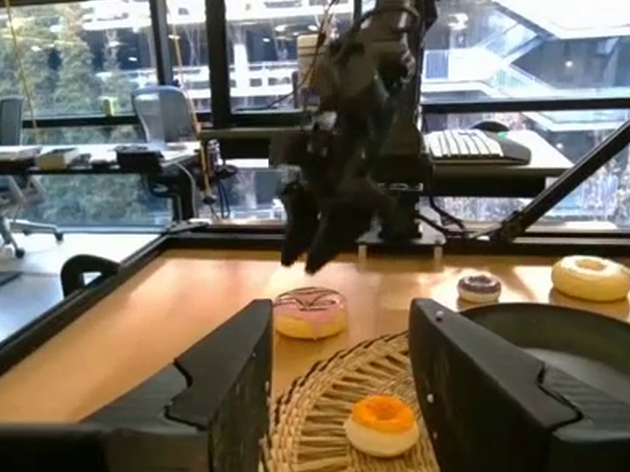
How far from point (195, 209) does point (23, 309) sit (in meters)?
1.377

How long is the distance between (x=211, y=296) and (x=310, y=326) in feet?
0.571

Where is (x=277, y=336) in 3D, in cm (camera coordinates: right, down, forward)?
(-4.0, 10.5, 54.2)

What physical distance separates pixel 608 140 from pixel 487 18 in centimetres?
265.9

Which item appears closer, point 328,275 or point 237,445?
point 237,445

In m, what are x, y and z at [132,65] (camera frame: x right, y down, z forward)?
(-1.195, -1.120, 3.353)

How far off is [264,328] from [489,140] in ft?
4.205

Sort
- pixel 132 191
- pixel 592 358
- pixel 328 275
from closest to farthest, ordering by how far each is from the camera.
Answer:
pixel 592 358 < pixel 328 275 < pixel 132 191

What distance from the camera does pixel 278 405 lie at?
41.8 cm

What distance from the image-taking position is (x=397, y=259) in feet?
2.470

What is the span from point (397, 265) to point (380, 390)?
0.310 metres

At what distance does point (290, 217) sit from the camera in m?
0.605

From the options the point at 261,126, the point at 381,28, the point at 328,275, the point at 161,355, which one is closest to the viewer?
the point at 161,355

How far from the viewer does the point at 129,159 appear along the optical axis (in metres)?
2.110

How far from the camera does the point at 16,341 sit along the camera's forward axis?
20.17 inches

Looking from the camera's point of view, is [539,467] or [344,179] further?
[344,179]

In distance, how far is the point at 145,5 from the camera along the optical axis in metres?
3.231

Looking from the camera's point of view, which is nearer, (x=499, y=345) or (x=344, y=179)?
(x=499, y=345)

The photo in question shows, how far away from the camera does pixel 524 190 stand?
103.8 centimetres

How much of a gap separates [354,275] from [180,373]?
0.630 metres

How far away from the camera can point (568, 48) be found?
3022 millimetres

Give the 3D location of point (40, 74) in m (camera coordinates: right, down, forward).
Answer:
(-1.879, -1.106, 3.479)

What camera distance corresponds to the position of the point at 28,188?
3.797m
